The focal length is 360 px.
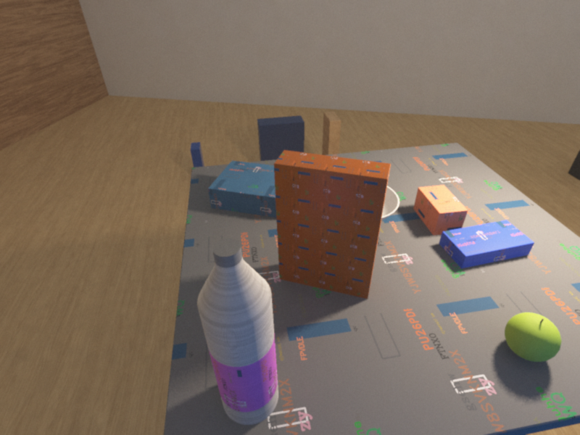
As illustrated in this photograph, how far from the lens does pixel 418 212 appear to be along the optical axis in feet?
3.084

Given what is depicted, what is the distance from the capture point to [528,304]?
701 mm

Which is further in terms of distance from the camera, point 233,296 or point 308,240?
point 308,240

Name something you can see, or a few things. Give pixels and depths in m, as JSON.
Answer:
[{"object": "bottle", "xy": [240, 335], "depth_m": 0.403}, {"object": "box", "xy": [439, 209], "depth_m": 0.848}]

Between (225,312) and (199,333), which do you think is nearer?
(225,312)

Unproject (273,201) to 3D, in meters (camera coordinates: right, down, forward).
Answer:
(-0.042, -0.040, 0.917)

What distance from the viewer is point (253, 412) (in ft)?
1.673

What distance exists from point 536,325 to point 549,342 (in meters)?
0.028

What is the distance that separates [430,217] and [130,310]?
155.0 cm

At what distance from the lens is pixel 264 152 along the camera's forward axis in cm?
273.9

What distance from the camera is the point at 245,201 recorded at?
3.084 feet

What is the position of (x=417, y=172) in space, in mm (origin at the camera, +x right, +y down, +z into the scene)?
(401, -143, 1128)

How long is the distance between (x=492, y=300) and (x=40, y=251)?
241.6 cm

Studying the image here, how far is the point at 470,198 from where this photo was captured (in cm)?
100.5

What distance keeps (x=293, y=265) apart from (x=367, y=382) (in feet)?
0.835

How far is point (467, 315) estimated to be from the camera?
26.87 inches

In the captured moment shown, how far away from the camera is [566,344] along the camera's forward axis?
2.064 ft

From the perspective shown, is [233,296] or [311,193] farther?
[311,193]
